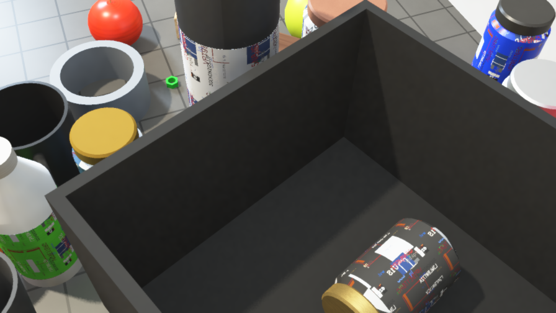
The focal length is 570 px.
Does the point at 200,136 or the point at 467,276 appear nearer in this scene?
the point at 200,136

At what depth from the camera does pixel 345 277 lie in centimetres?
44.4

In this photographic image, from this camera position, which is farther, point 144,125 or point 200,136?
point 144,125

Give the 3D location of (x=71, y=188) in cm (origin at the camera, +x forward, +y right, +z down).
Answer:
(35.6, -13.0, 2.0)

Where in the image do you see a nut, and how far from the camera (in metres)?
(172,79), 0.651 metres

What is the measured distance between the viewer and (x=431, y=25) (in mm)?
726

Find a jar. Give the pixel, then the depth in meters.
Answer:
(513, 36), 0.567 meters

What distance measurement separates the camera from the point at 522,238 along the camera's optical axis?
48.2cm

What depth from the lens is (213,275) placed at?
19.81 inches

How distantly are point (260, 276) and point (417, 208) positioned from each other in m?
0.169

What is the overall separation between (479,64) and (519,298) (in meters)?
0.255

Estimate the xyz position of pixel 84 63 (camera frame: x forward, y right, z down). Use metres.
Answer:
(0.626, -0.214, -0.103)

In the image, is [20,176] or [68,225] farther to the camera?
[20,176]

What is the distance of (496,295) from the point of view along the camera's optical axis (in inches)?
19.57

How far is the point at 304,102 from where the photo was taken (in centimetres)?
49.8

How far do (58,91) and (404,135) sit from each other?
324 millimetres

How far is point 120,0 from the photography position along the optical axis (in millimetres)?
653

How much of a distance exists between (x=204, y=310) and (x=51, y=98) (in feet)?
0.822

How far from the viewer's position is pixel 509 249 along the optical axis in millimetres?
502
